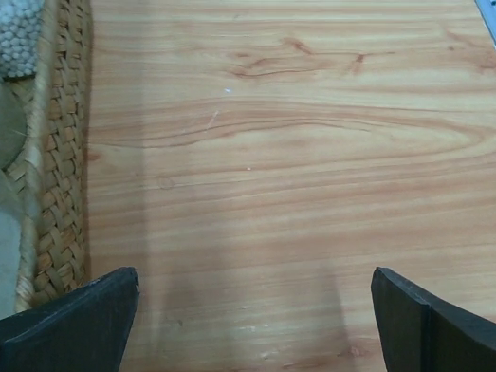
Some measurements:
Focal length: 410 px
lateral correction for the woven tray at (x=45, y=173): left
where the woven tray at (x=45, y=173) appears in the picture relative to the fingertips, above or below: above
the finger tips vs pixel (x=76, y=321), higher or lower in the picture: higher
